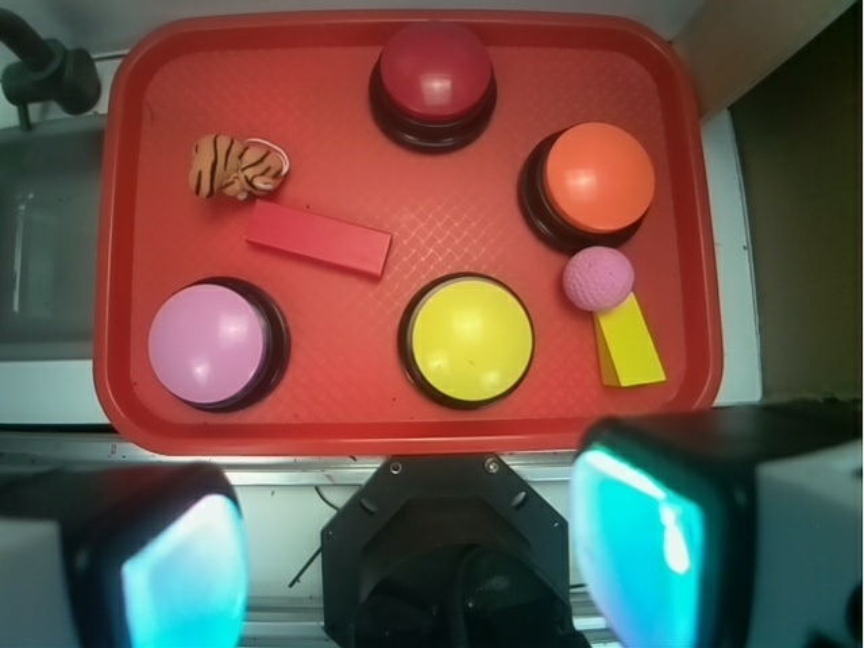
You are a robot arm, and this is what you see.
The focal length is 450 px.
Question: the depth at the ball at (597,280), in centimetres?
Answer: 26.4 centimetres

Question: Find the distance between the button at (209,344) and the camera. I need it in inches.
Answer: 10.1 inches

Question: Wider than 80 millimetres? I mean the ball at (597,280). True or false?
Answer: false

